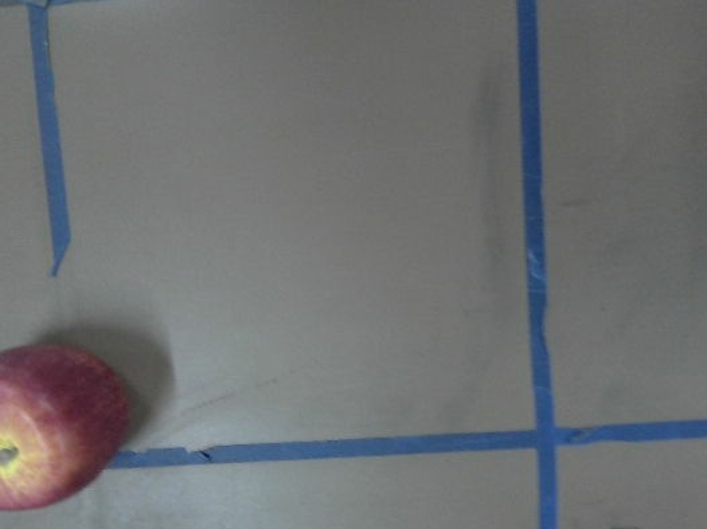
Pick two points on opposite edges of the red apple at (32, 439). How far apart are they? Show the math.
Physical size ≈ 7.5 cm
Opposite edges: (32, 345), (32, 508)
Apparent size = 508 - 345 = 163 px
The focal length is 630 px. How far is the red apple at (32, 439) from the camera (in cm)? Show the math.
Distance from the camera = focal length · physical size / apparent size = 630 · 7.5 / 163 = 29.0 cm
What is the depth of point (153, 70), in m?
0.311
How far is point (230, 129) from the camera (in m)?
0.313
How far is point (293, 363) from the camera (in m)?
0.325
